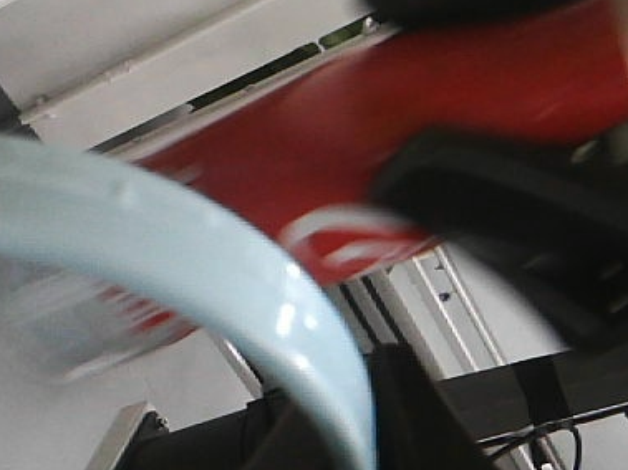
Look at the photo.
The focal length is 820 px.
Measured from the camera, the spot at pixel (58, 214) is 0.081 meters away.
From the camera's viewpoint, the farther of the spot at pixel (451, 53) and the handle @ (184, 235) is the spot at pixel (451, 53).
Of the spot at pixel (207, 270) and the spot at pixel (227, 449), the one sitting further away is the spot at pixel (227, 449).
The depth at the spot at pixel (340, 462) is 0.086 meters.
The z-distance from the camera to the spot at pixel (2, 95) is 1.519 meters.
Relative to the camera, the spot at pixel (86, 65) sits at a depth of 1.477 meters.
Straight-line distance, the handle @ (184, 235) to the spot at pixel (58, 214): 0.012 meters.
The straight-line distance between the spot at pixel (86, 65) and the spot at pixel (207, 270) is 1.482 meters.
